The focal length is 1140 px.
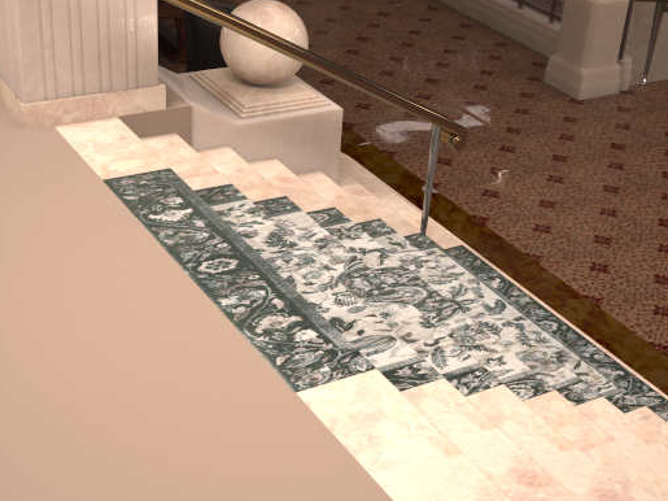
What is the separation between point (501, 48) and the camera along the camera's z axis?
33.6 feet

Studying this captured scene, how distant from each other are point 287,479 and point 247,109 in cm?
326

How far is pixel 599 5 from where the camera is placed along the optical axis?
8.92 meters

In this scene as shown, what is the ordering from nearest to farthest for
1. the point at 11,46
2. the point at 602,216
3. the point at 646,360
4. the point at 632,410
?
1. the point at 632,410
2. the point at 11,46
3. the point at 646,360
4. the point at 602,216

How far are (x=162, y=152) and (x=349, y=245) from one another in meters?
1.08

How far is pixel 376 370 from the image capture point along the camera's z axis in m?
4.06

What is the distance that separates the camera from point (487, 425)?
13.3ft

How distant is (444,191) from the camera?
7.60m

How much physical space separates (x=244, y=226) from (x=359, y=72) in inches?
177

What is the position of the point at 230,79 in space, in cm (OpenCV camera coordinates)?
(-60, -99, 672)

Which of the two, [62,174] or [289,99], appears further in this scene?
[289,99]

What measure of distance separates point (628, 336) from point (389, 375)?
7.73ft

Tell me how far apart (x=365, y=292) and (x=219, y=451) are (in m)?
1.57

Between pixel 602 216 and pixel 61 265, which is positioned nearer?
pixel 61 265

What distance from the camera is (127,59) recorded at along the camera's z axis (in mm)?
5798

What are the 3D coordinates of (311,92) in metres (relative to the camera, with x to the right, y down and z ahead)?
(-0.12, -0.91, 6.64)

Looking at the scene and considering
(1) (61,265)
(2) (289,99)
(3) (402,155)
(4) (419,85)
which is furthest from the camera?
(4) (419,85)

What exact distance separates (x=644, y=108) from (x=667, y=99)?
13.8 inches

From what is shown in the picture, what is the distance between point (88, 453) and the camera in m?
3.56

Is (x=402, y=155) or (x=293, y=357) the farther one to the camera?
(x=402, y=155)

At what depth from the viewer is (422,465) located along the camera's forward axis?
361 cm

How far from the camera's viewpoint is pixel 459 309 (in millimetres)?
5439

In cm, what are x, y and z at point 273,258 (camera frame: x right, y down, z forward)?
(-26, 4, 498)
